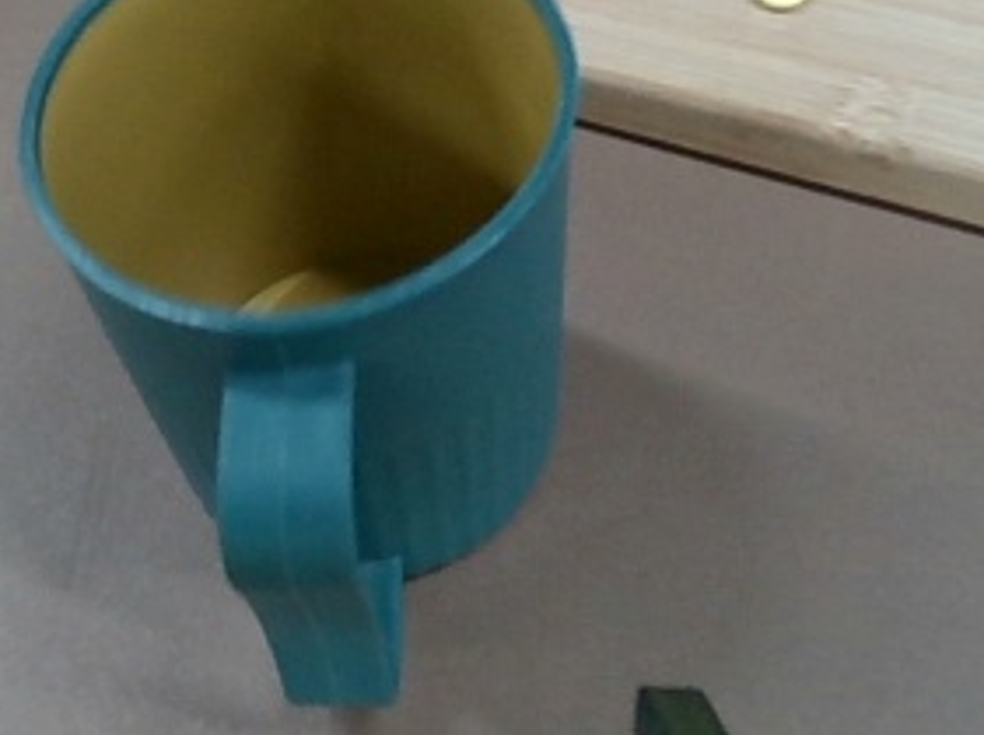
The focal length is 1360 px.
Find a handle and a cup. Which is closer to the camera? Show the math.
Handle: pixel (330, 607), depth ≈ 18.8 cm
Cup: pixel (299, 124), depth ≈ 25.9 cm
Compare the depths: 18.8 < 25.9
Answer: handle
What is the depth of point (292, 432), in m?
0.18
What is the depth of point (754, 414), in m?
0.26
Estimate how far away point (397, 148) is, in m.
0.26
